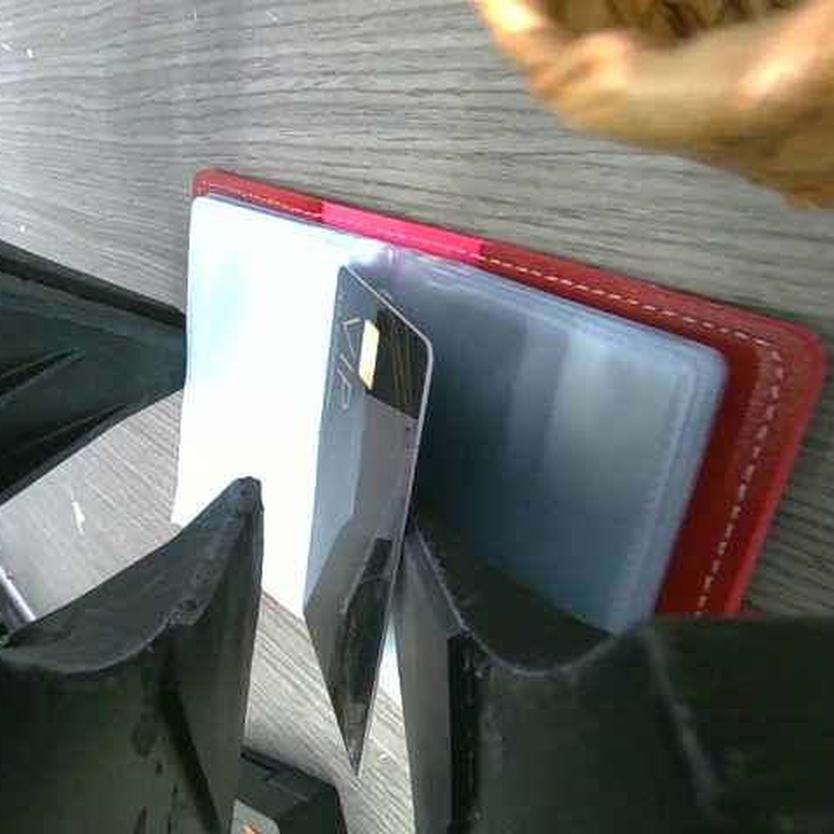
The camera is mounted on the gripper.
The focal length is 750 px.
Measured at the fingertips, my distance to the woven brown tray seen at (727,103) is 4.6 inches.
